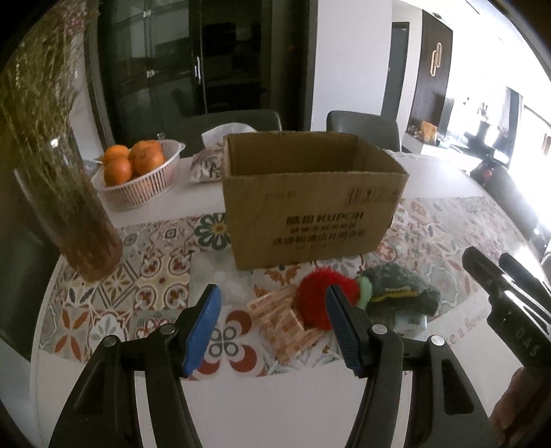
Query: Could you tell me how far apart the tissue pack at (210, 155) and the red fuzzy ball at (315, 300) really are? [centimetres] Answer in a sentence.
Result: distance from the tissue pack at (210, 155) to the red fuzzy ball at (315, 300) is roughly 40.2 centimetres
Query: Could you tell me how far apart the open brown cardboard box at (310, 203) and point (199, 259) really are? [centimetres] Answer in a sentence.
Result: distance from the open brown cardboard box at (310, 203) to point (199, 259) is roughly 19.8 centimetres
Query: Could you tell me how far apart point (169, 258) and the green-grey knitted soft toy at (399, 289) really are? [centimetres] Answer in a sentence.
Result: distance from point (169, 258) to the green-grey knitted soft toy at (399, 289) is roughly 34.7 centimetres
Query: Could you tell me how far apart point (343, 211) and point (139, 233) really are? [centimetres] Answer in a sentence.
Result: distance from point (343, 211) to point (139, 233) is roughly 37.1 centimetres
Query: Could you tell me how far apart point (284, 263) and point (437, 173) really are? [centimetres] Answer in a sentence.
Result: distance from point (284, 263) to point (437, 173) is roughly 72.0 centimetres
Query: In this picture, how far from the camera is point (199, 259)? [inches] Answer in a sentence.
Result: Point (199, 259) lies at roughly 12.8 inches from the camera.
